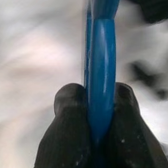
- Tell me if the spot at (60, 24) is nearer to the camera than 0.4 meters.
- No.
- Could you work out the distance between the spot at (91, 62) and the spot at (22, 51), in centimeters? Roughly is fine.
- Roughly 72 centimeters in a straight line.
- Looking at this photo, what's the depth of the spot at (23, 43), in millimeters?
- Approximately 739 millimeters.
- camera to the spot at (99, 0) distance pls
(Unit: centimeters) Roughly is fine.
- Somewhere near 7 centimeters.
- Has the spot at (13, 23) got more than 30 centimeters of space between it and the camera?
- Yes.
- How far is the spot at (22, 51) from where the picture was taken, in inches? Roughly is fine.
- Looks like 29 inches.
